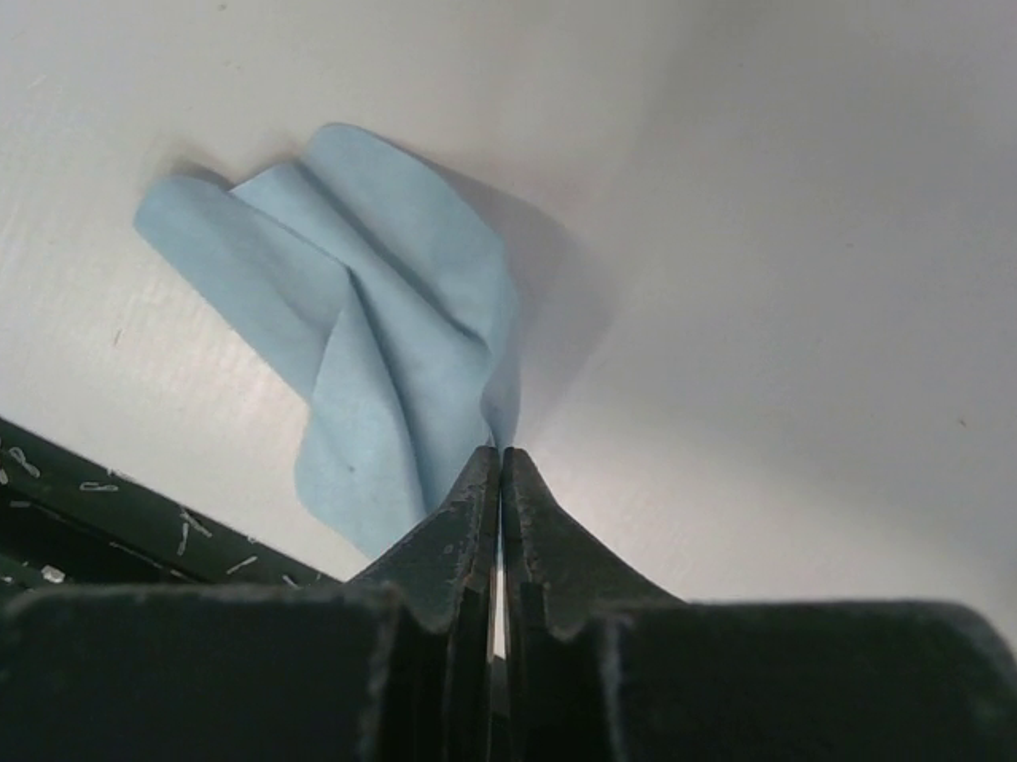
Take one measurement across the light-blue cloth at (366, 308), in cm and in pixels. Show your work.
Physical size ≈ 7.4 cm
Edge pixels: (271, 366), (495, 232)
Size in pixels = √((495 - 271)² + (366 - 232)²) = 261 px
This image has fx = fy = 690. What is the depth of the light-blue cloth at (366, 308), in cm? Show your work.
Depth = focal length × physical size / size in pixels = 690 × 7.4 / 261 = 19.6 cm
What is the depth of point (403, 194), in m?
0.183
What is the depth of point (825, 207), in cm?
18.5
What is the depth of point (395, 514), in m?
0.207
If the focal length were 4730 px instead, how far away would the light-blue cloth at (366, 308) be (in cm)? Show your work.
Depth = focal length × physical size / size in pixels = 4730 × 7.4 / 261 = 134.1 cm
